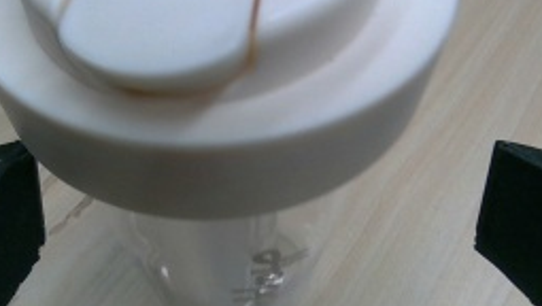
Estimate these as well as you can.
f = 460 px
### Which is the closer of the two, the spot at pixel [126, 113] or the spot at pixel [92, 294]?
spot at pixel [126, 113]

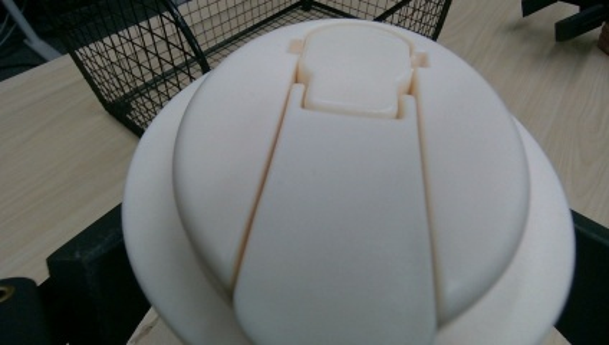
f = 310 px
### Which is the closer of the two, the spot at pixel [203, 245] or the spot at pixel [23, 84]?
spot at pixel [203, 245]

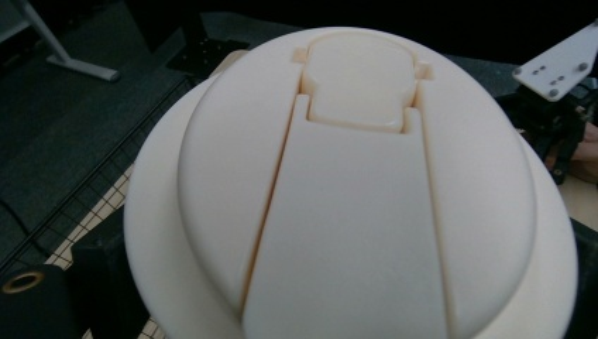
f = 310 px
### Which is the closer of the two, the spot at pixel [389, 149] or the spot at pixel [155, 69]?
spot at pixel [389, 149]

